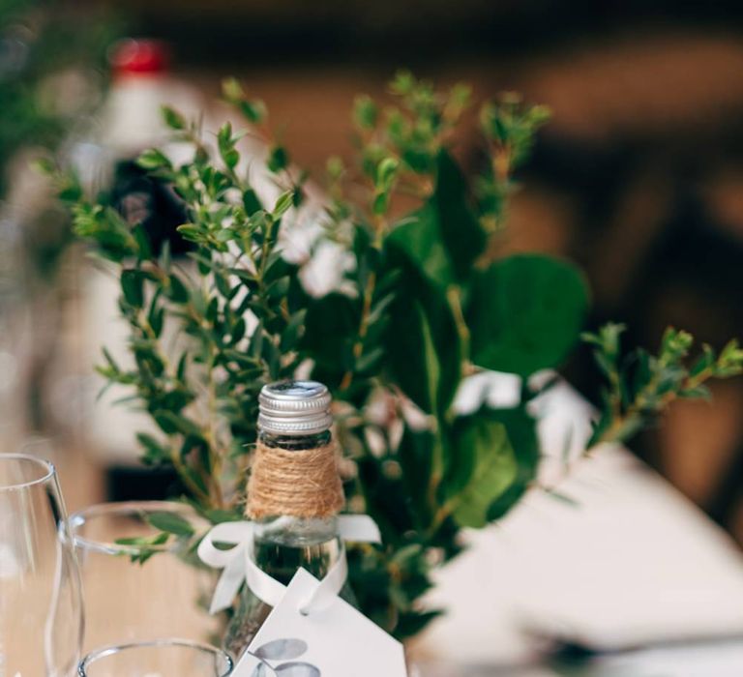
From where the picture was taken, the glass bottle at pixel (288,532) is about 0.552 metres away.
When the second drinking glass at pixel (141,574) and the paper tag at pixel (322,638) are compared by distance to the camera, the closer is the paper tag.
The estimated depth of the wine glass at pixel (157,661) from the camera is 0.575 metres.
The distance between the camera and the white ribbon bow at pixel (262,580) comes out to 0.549 metres.
